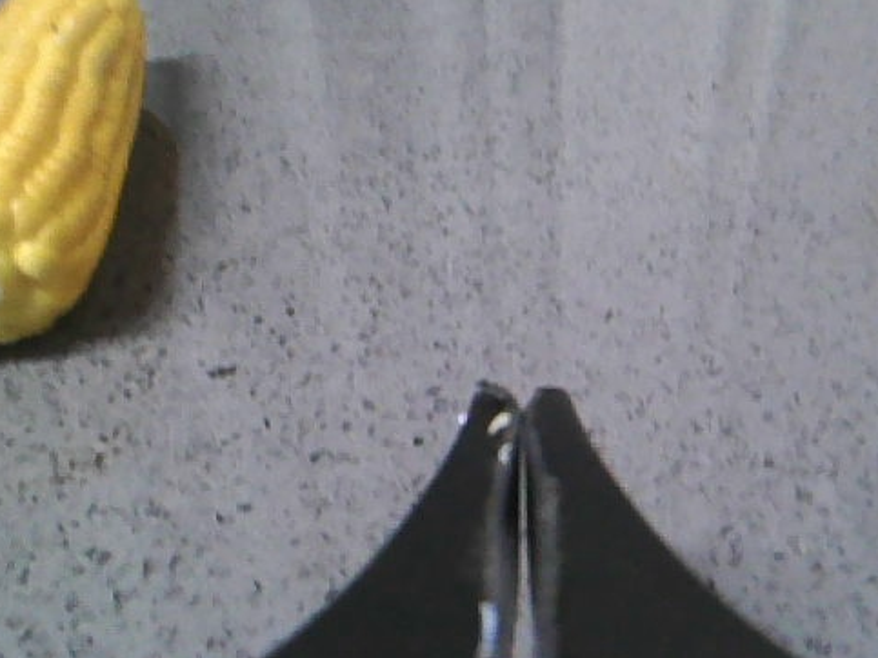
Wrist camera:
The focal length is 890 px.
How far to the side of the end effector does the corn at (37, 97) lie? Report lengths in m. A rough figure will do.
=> Left: 0.11 m.
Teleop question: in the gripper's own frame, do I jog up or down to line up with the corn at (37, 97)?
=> Up.
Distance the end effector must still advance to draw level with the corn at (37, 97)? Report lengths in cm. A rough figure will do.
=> About 11 cm.
